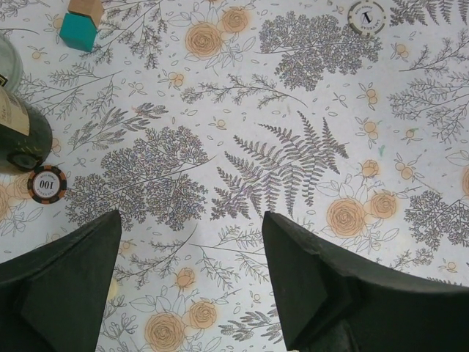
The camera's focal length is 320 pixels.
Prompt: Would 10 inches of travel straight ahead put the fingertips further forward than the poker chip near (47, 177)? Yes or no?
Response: yes

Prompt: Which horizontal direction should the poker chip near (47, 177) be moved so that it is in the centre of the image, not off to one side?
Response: right

